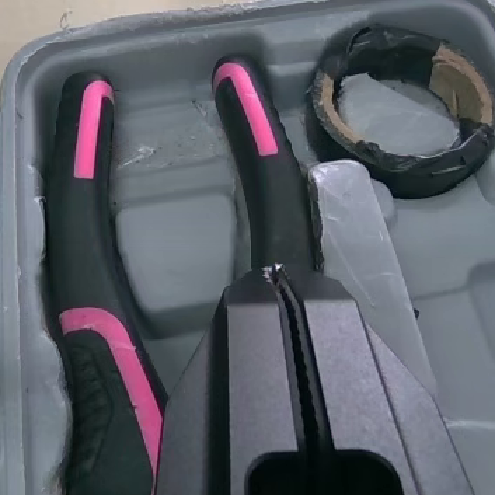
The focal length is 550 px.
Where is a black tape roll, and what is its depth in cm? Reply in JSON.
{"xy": [382, 52], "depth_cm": 13.1}
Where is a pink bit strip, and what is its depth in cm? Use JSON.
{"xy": [229, 70], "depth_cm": 12.8}
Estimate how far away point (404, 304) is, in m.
0.107
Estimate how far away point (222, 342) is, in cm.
7.1
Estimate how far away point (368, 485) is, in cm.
5.8
